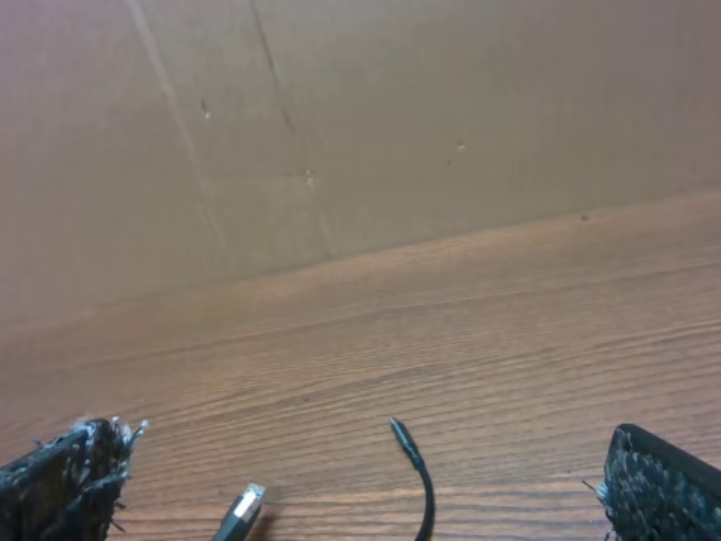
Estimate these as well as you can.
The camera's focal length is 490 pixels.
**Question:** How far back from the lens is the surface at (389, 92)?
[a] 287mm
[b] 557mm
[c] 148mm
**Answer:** b

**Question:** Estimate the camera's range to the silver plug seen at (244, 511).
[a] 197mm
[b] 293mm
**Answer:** b

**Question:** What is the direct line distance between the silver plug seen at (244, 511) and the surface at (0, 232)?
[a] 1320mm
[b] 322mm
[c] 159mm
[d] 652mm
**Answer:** d

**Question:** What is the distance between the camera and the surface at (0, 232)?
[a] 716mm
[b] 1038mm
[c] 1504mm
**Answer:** a

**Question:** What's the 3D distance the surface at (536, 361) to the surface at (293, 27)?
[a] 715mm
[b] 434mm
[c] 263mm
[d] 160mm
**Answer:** b

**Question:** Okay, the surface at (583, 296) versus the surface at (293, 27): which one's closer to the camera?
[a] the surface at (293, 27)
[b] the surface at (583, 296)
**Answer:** b

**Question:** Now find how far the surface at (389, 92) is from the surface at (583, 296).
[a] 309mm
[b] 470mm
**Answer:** a

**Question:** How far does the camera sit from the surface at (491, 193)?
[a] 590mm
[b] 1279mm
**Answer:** a

